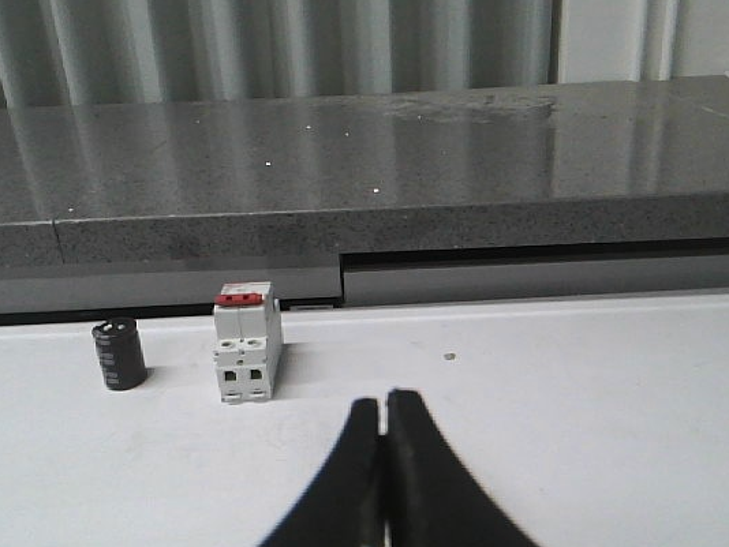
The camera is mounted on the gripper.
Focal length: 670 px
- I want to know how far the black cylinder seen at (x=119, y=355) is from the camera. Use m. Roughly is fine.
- 0.48 metres.
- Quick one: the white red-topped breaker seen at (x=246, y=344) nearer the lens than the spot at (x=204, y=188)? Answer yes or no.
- Yes.
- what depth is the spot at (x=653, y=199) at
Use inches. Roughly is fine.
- 21 inches.
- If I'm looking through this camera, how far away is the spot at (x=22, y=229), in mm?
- 549 millimetres.
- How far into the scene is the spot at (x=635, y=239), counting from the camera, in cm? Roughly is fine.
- 55 centimetres.
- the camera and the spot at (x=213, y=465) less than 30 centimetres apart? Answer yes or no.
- No.
